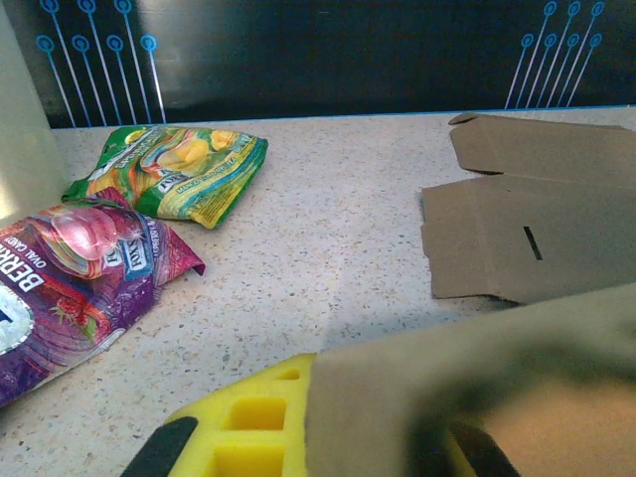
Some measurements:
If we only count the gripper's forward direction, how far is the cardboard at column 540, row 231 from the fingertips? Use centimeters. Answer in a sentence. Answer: Only counting the approach direction, the cardboard at column 540, row 231 is forward of the fingertip plane by 21.8 centimeters.
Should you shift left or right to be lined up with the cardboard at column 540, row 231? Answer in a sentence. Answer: For alignment with the cardboard at column 540, row 231, the direction of travel is right.
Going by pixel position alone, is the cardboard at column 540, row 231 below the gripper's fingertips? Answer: No.
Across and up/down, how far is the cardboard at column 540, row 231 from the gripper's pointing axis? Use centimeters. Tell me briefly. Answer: The gripper should go 17.6 centimeters right and 6.5 centimeters down.
